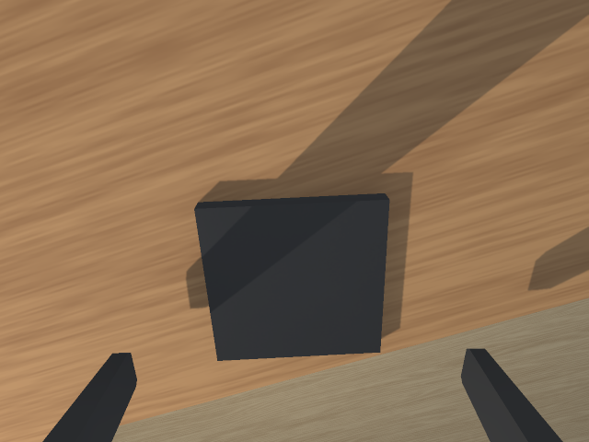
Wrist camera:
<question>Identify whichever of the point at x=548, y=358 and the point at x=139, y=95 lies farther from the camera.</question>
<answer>the point at x=548, y=358</answer>
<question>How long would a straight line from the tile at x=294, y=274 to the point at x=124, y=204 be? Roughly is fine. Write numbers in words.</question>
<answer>five centimetres</answer>
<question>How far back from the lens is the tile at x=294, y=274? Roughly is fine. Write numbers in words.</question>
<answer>twelve centimetres</answer>
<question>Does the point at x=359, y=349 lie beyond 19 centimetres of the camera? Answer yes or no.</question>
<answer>no</answer>
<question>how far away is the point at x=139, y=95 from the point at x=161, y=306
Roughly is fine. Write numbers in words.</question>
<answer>seven centimetres</answer>
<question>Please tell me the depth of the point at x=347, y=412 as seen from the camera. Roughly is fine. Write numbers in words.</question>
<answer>one hundred thirty-eight centimetres</answer>
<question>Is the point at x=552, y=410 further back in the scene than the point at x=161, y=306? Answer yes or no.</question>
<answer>yes</answer>
